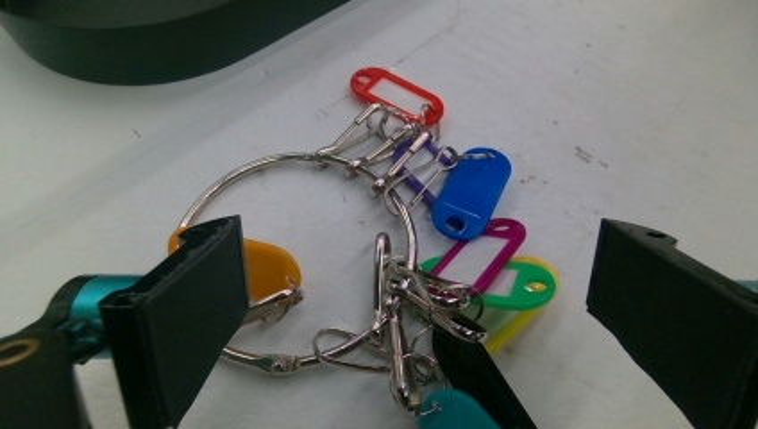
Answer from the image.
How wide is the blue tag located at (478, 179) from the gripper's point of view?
approximately 2.2 centimeters
